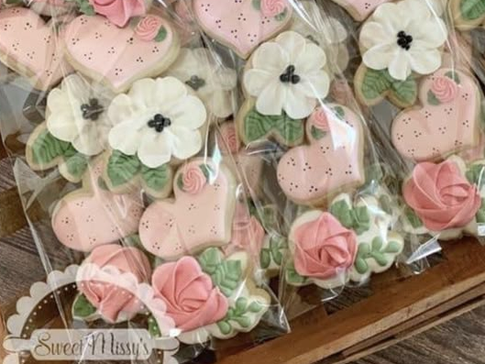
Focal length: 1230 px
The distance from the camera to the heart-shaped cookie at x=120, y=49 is 58.2 cm.
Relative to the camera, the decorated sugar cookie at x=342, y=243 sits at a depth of 56.9 cm.
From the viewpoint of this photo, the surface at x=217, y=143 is 58.8 cm away.
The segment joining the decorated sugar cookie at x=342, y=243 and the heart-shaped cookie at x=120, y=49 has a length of 13.9 cm.
